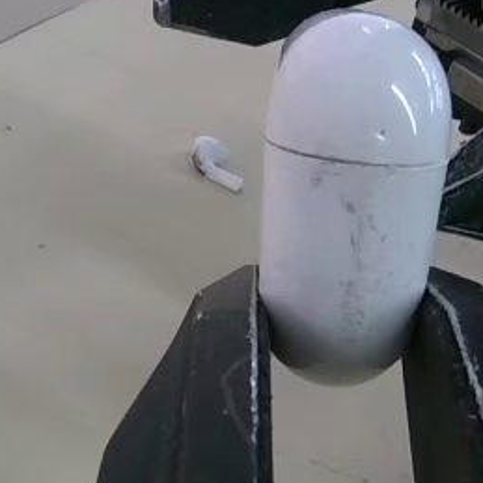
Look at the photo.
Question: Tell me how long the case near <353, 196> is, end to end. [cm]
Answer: 4.3 cm.

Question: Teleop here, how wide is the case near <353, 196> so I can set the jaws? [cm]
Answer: 2.0 cm.

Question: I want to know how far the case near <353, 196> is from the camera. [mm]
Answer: 80 mm.

